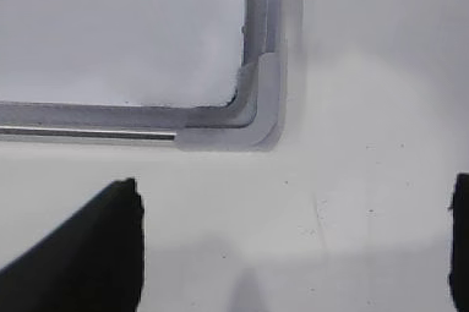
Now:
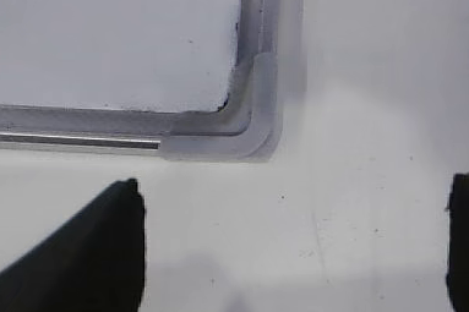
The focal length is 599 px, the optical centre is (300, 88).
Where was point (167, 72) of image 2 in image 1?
[180, 71]
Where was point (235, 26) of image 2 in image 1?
[241, 29]
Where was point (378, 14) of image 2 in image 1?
[372, 15]
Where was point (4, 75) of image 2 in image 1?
[34, 76]
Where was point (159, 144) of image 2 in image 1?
[175, 136]
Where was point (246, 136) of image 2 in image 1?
[253, 128]
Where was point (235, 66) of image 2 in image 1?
[242, 65]
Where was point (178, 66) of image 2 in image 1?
[190, 66]
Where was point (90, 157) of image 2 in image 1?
[112, 148]
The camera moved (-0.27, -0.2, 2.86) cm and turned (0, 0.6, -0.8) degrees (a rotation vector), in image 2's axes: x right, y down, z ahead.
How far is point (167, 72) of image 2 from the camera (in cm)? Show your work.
In image 1: (180, 71)
Lens distortion: small
With the camera's turn undone = (180, 71) rotated by (0, -0.6, 0.8) degrees = (174, 69)
Shift in x = 174 - 167 = 7 px, too small to triangulate
Depth by eye: about 27.4 cm
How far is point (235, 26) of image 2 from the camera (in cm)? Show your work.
In image 1: (241, 29)
Lens distortion: small
With the camera's turn undone = (241, 29) rotated by (0, -0.6, 0.8) degrees = (235, 28)
Shift in y = 28 - 26 = 2 px, too small to triangulate
Depth by eye: about 28.1 cm
